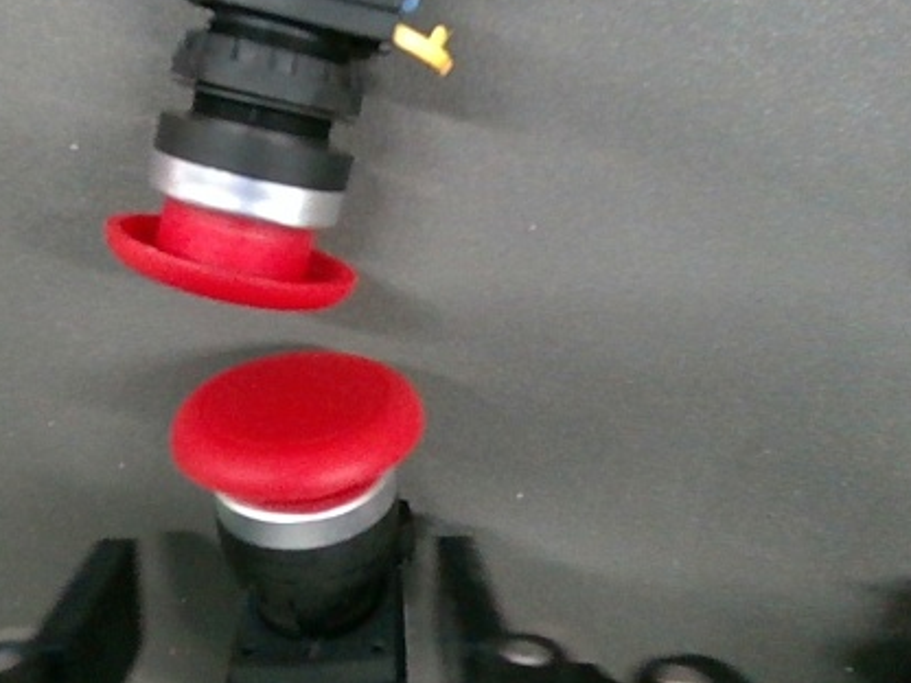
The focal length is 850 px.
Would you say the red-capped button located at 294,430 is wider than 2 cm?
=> yes
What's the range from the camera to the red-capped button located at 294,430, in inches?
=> 4.9 in
